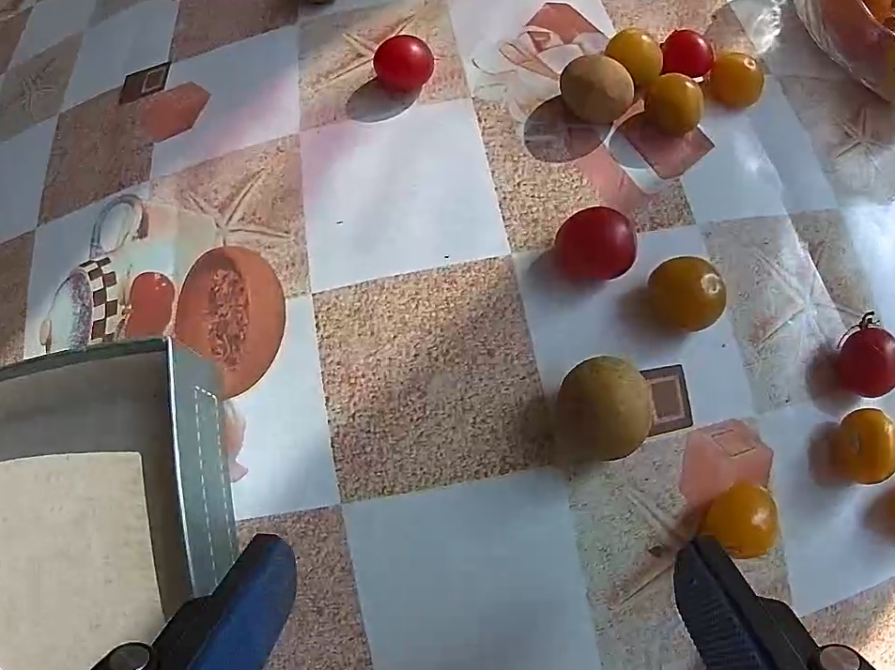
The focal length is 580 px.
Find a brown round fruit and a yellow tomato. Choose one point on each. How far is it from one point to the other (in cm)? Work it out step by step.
Brown round fruit: pixel (605, 407), depth ≈ 14.5 cm
Yellow tomato: pixel (738, 520), depth ≈ 14.4 cm
Difference across the image ≈ 4.9 cm
Depth difference = 14.5 - 14.4 = 0.1 cm
Total distance = sqrt(difference across the image^2 + depth difference^2) = sqrt(4.9^2 + 0.1^2) = 4.9 cm
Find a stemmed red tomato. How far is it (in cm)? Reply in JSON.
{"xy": [870, 360], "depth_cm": 15.2}
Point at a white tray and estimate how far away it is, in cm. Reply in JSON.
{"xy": [8, 543], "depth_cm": 15.6}
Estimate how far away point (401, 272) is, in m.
0.18
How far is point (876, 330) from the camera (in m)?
0.15
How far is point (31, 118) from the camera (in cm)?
20.4
